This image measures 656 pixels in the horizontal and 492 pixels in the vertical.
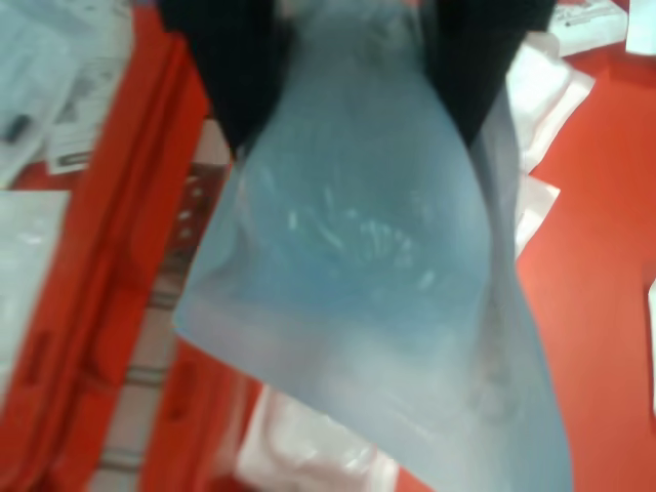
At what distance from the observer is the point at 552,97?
1.112 feet

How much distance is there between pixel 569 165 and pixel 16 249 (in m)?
0.295

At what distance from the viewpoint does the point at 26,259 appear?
0.317m

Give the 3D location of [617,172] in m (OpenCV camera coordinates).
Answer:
(0.158, -0.037, 0.345)

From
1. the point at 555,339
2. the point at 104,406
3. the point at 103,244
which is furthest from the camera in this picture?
the point at 555,339

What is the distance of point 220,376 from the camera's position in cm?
23.7

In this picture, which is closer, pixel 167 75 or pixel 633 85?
pixel 167 75

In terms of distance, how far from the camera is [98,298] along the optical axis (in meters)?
0.256

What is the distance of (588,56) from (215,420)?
0.302 m

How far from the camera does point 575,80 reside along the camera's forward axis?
362mm

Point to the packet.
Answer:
(368, 277)

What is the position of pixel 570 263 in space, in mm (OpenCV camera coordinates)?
(124, 13, 323)

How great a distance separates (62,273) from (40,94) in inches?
5.05

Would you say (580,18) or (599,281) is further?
(580,18)

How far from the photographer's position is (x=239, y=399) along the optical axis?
0.882 ft

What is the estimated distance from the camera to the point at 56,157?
32.4cm

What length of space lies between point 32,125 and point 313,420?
0.209 meters

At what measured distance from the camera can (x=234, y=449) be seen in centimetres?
27.6
